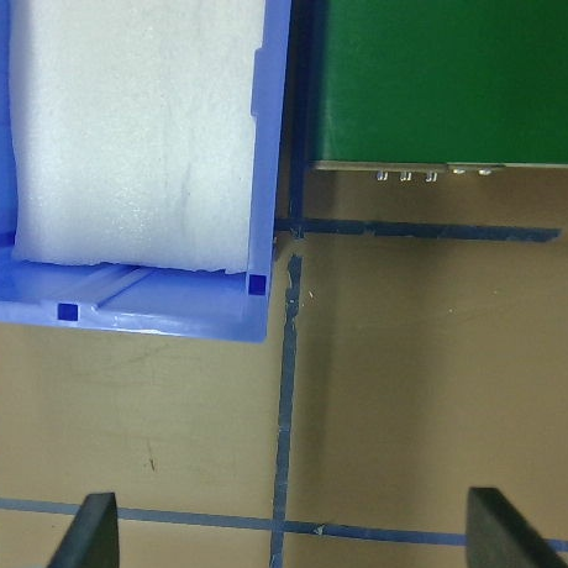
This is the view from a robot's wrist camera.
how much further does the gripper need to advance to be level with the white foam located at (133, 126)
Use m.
0.242 m
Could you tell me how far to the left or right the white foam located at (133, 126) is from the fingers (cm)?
left by 8.6 cm
